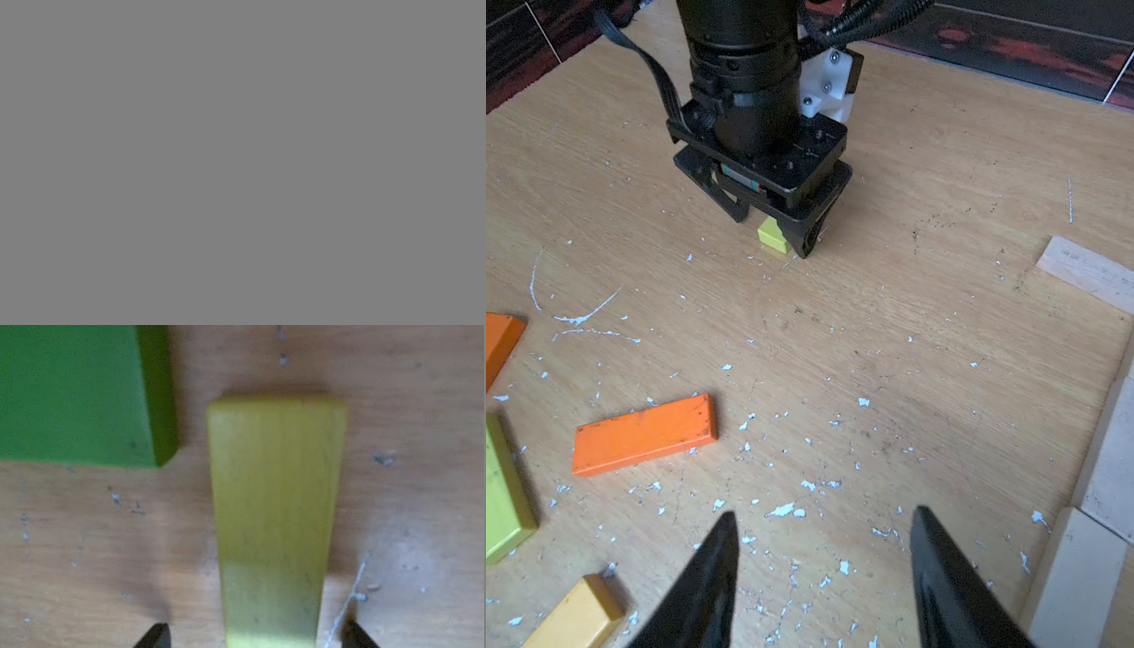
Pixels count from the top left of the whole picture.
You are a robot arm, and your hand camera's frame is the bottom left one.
1. How far to the left or right of where the gripper is pointing is the green block at column 30, row 386? (in cm) Format: JSON Use signs: + is right.
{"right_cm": -4.5}
2. What's the vertical misalignment between the gripper heading and the green block at column 30, row 386, seen in the wrist cam? (in cm) Format: JSON Positive means up.
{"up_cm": 8.3}
